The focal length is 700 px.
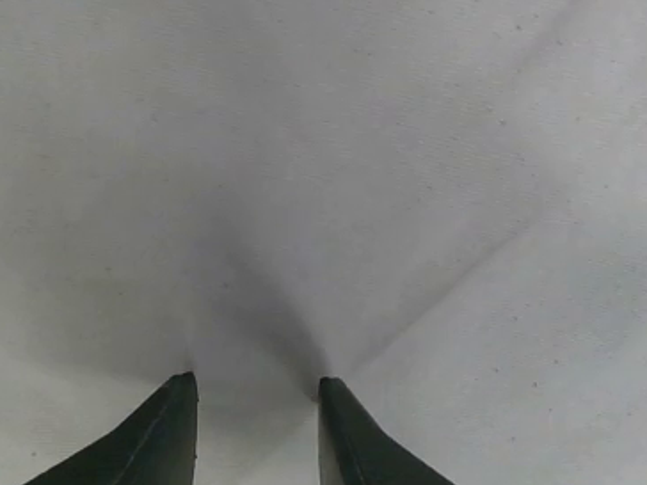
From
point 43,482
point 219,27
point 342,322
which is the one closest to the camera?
point 43,482

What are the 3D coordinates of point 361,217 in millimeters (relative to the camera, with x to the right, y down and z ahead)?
(7, -5, 137)

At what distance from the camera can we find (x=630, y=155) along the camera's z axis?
0.441ft

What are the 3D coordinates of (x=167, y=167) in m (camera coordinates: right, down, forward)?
(-0.029, -0.014, 0.132)

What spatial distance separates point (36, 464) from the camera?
156 mm

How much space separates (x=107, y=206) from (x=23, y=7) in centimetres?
3.7

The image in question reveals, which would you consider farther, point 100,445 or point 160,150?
point 160,150

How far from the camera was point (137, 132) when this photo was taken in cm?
12.9

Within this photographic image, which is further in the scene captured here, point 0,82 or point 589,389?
point 589,389

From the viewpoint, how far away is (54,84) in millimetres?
126

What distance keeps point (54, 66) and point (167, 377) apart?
0.219 feet

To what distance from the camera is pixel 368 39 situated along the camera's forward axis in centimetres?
12.5

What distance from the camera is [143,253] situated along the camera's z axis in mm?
138

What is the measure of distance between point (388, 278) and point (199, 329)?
41 mm

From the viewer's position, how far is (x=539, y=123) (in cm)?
13.1

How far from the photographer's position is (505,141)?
13.2 centimetres

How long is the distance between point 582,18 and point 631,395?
0.266 feet

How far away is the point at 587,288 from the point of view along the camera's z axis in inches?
5.67

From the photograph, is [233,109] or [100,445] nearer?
[100,445]

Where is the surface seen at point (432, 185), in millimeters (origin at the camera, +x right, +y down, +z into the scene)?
(21, -11, 135)

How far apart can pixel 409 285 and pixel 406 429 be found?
3.6 cm

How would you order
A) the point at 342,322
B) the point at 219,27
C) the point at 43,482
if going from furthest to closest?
the point at 342,322 > the point at 219,27 > the point at 43,482
